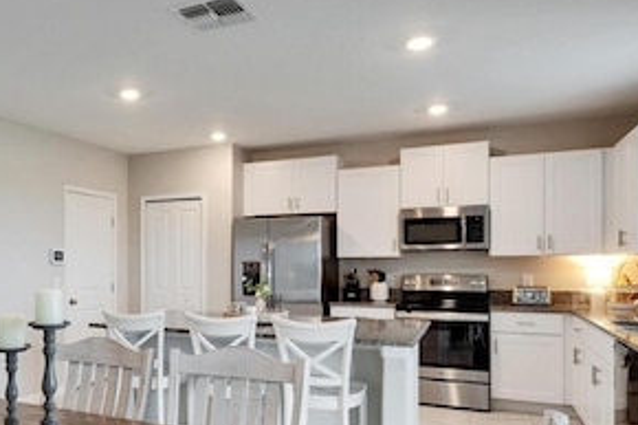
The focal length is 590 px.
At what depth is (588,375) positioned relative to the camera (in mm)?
4401

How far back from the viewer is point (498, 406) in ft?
17.4

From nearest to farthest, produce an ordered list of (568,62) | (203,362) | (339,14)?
1. (203,362)
2. (339,14)
3. (568,62)

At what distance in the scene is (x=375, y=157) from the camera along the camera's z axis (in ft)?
20.5

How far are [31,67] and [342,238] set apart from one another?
3.34 m

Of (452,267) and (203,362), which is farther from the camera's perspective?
(452,267)

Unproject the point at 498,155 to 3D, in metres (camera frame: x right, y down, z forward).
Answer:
(1.47, -0.47, 5.89)

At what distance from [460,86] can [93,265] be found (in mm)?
3555

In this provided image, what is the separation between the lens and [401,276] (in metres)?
6.05

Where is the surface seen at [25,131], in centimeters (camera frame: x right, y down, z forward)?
(-251, -71, 470)

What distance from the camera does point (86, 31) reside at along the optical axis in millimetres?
2937

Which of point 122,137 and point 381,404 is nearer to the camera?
point 381,404

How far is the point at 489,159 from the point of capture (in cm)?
563

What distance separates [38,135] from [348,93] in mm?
2646

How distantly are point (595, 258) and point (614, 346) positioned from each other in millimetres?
2281

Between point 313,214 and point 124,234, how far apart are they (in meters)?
2.01

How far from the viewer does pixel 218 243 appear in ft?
19.5

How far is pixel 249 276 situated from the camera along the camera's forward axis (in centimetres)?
580

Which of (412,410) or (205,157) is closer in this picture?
(412,410)

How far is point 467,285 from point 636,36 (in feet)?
8.26

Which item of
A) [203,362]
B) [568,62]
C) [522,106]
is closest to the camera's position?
[203,362]

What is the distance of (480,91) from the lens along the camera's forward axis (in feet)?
15.1

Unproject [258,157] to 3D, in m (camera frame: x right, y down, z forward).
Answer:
(-0.71, -0.58, 6.50)
